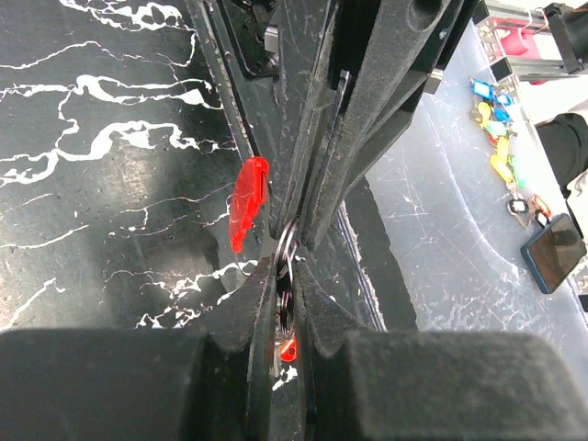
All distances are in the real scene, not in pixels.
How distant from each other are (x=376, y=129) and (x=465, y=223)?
0.401 metres

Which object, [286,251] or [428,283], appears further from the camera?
[428,283]

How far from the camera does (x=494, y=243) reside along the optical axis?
0.496 m

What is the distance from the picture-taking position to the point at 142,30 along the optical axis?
292 mm

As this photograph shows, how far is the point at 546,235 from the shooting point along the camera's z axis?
55.4 centimetres

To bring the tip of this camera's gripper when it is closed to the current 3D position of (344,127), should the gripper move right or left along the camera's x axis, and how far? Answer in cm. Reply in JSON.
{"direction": "right", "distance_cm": 1.9}

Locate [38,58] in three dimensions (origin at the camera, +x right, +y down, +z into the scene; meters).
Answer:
(-0.172, -0.114, 0.246)

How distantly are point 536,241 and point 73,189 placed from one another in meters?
0.599

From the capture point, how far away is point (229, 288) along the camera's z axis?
279mm

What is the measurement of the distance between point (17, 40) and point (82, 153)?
87mm

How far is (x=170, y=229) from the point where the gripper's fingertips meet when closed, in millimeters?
145

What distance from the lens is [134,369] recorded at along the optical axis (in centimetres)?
3.2

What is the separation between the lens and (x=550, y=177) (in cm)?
63.8

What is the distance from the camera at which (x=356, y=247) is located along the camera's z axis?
35.2 cm

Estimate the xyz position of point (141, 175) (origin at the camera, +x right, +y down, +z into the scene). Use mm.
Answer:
(-107, -35, 265)

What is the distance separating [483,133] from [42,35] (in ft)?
1.837

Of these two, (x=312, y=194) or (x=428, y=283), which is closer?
(x=312, y=194)

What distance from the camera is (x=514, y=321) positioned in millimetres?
477

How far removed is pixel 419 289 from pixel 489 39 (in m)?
0.519

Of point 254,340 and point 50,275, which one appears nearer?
point 254,340

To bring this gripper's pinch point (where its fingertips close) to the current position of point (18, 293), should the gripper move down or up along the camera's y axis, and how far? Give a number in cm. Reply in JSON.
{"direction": "down", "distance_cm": 2.3}

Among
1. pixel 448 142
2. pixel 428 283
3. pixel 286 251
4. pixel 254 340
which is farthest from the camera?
pixel 448 142

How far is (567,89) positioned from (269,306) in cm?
106.0

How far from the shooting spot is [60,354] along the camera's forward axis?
3.3 cm

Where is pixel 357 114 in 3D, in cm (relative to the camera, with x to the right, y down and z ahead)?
(2.2, -3.3, 11.0)

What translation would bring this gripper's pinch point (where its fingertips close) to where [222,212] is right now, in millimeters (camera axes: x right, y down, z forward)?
(-50, -27, 141)

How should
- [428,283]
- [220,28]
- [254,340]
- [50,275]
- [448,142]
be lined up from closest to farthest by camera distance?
[254,340] < [50,275] < [220,28] < [428,283] < [448,142]
